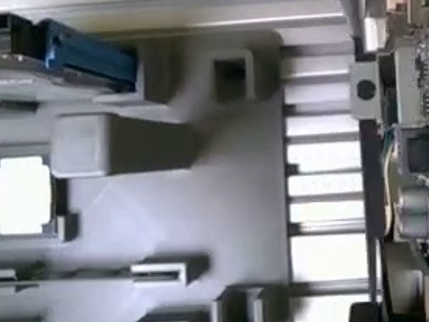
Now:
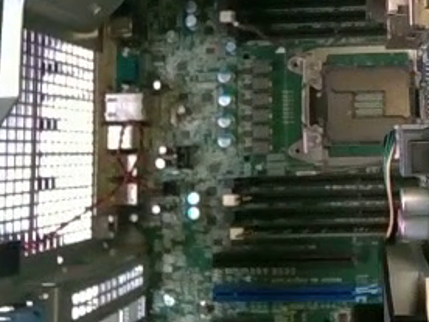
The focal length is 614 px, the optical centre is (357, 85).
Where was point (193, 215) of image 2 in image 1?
out of view
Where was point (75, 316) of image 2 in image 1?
out of view
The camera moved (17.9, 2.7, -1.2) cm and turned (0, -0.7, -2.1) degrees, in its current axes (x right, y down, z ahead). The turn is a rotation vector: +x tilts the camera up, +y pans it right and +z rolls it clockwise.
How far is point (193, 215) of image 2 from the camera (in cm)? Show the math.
Same point in image 1: out of view, so can't triangulate
Depth ~ 38.4 cm
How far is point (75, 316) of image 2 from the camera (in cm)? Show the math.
Same point in image 1: out of view, so can't triangulate
Depth ~ 29.7 cm
